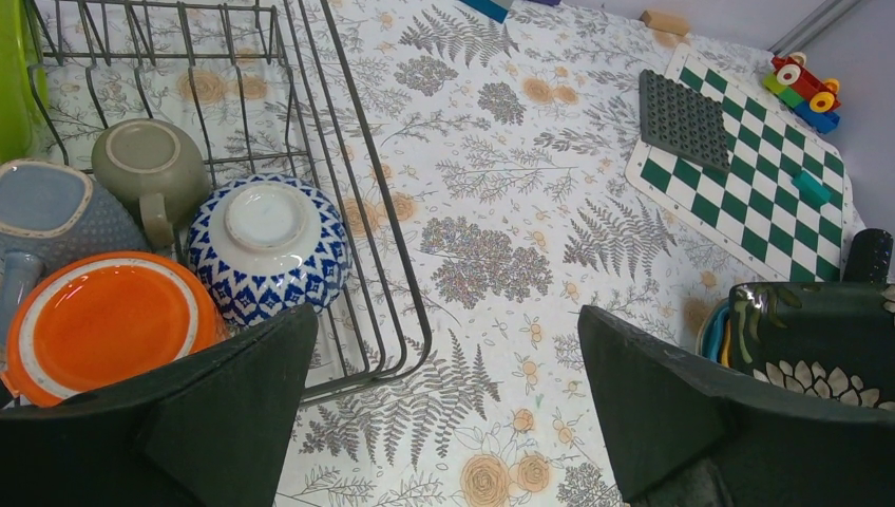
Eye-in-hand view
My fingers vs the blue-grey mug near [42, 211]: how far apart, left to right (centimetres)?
From here, 19.6 centimetres to the left.
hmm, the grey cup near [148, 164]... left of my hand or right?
From what I can see, left.
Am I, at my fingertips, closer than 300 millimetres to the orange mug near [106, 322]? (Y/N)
Y
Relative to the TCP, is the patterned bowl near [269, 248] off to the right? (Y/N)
N
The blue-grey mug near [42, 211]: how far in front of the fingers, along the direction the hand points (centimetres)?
7.6 centimetres.
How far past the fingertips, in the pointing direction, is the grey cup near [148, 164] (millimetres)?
Around 143 millimetres to go.
